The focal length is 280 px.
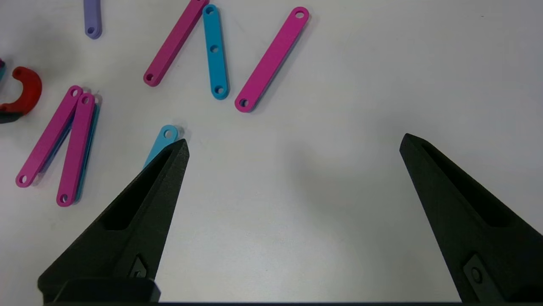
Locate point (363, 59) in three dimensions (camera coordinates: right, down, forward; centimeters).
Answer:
(9.3, -9.9, 28.3)

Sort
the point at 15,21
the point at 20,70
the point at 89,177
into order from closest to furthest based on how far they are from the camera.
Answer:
the point at 89,177 → the point at 20,70 → the point at 15,21

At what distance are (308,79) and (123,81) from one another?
0.218 m

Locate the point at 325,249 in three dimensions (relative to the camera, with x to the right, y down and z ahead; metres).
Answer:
(0.047, 0.084, 0.250)

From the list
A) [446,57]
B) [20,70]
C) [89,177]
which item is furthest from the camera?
[20,70]

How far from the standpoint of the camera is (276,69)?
284mm

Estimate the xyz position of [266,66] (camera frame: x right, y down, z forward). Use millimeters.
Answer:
(-7, -93, 285)

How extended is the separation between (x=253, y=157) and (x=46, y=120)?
266mm

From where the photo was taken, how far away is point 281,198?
0.875 ft

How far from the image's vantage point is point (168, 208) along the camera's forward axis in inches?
3.88

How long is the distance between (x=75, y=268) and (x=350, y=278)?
225 millimetres

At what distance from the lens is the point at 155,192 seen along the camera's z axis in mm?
88

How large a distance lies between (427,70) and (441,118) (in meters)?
0.050

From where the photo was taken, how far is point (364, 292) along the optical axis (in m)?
0.237

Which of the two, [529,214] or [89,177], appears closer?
[529,214]

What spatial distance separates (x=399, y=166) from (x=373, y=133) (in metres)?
0.039

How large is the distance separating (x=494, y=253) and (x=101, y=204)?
1.099 feet

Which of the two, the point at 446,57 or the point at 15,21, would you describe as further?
the point at 15,21

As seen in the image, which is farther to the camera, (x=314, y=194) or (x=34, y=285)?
(x=34, y=285)

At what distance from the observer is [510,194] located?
9.29 inches

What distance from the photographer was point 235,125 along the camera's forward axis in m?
0.291

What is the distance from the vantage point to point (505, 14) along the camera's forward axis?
270 mm

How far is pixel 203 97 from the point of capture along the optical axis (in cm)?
30.4
